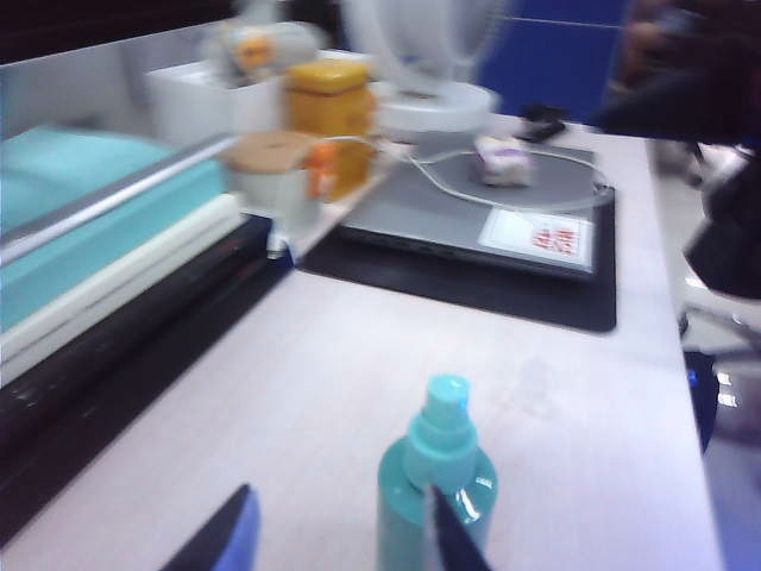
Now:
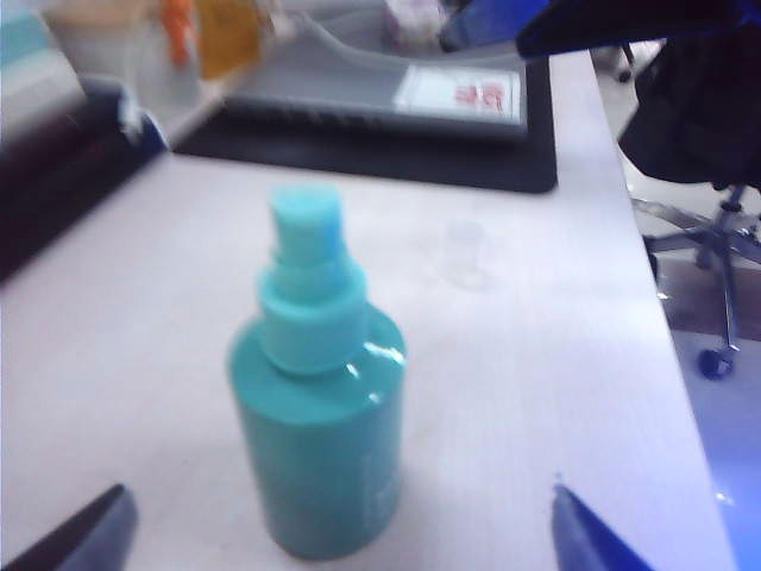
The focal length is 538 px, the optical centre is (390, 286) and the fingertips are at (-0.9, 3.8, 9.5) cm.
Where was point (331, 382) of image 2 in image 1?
[447, 499]
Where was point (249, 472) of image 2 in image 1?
[375, 553]
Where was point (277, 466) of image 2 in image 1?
[401, 552]
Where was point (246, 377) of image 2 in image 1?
[392, 489]
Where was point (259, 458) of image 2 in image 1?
[391, 544]
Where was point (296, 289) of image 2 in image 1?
[438, 441]
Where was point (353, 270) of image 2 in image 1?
[472, 429]
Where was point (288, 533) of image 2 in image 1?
out of view
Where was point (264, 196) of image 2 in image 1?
[371, 315]
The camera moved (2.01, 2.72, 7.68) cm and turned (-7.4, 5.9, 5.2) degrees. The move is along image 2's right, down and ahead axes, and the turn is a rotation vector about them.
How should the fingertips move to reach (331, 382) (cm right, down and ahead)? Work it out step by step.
Match in image 1: (447, 499)
Lens distortion: small
With the camera's turn undone = (447, 499) rotated by (7.4, -5.9, -5.2) degrees = (405, 418)
Disparity in x = 405 - 331 = 74 px
Pixels from centre = 405 - 390 = 15 px
Depth = (focal length * move right - pixels from centre * move ahead) / disparity = (538 * 2.01 - 15 * 7.68) / 74 = (1081.38 - 115.2) / 74 = 966.18 / 74 = 13.1 cm
Right of the camera = (x - centre x) * depth / focal length = (331 - 390) * 13.1 / 538 = -1.4 cm
Down from the camera = (y - centre y) * depth / focal length = (382 - 286) * 13.1 / 538 = 2.3 cm
Offset = (right, down, depth) - fingertips = (-1.4, 2.3, 13.1) - (-0.9, 3.8, 9.5) = (-0.5, -1.5, 3.6) cm
Between the fingers? no
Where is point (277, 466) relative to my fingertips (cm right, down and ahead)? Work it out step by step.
Match in image 1: (401, 552)
Lens distortion: small
With the camera's turn undone = (401, 552) rotated by (7.4, -5.9, -5.2) degrees = (366, 471)
Disparity in x = 366 - 277 = 89 px
Pixels from centre = 366 - 390 = -24 px
Depth = (focal length * move right - pixels from centre * move ahead) / disparity = (538 * 2.01 - (-24) * 7.68) / 89 = (1081.38 - (-184.32)) / 89 = 1265.7 / 89 = 14.2 cm
Right of the camera = (x - centre x) * depth / focal length = (277 - 390) * 14.2 / 538 = -3.0 cm
Down from the camera = (y - centre y) * depth / focal length = (466 - 286) * 14.2 / 538 = 4.8 cm
Offset = (right, down, depth) - fingertips = (-3.0, 4.8, 14.2) - (-0.9, 3.8, 9.5) = (-2.1, 1.0, 4.7) cm
Between the fingers? no
